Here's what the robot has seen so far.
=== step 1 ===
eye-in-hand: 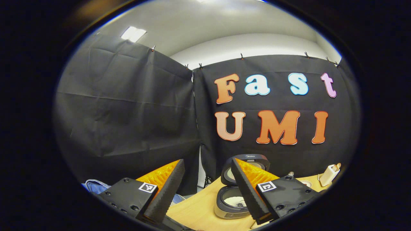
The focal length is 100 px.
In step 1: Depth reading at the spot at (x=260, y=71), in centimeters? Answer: 79.1 cm.
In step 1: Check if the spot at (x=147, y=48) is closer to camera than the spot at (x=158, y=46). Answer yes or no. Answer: Yes.
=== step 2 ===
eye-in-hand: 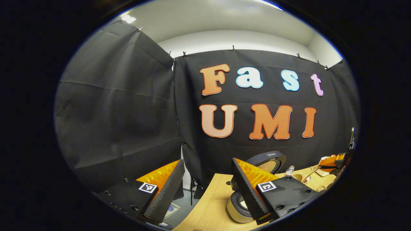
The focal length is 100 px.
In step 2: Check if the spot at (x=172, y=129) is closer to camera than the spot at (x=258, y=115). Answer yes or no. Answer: No.
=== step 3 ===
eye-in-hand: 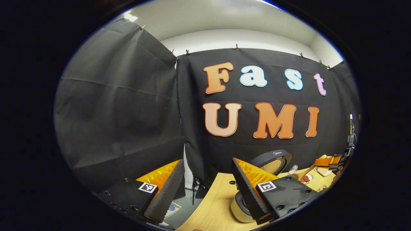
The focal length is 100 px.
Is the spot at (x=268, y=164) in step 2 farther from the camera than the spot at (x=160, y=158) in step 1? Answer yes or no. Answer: No.
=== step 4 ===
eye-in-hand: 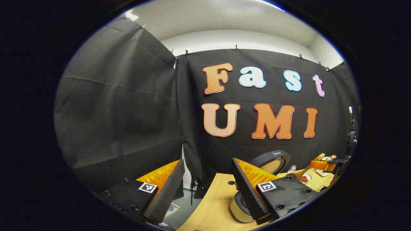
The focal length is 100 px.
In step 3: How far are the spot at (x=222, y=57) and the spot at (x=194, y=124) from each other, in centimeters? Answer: 79.5 cm.
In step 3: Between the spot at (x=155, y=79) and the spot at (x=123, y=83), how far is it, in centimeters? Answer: 30.3 cm.
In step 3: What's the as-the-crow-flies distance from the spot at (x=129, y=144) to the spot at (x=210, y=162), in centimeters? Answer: 79.2 cm.
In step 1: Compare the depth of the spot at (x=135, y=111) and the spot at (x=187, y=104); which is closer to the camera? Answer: The spot at (x=135, y=111).
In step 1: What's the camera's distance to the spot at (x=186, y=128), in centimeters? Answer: 102.0 cm.
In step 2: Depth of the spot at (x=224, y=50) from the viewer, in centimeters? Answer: 84.4 cm.
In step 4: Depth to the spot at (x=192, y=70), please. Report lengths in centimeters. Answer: 93.4 cm.
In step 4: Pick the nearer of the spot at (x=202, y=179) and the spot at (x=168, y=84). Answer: The spot at (x=168, y=84).
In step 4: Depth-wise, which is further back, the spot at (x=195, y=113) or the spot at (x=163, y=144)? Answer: The spot at (x=195, y=113).
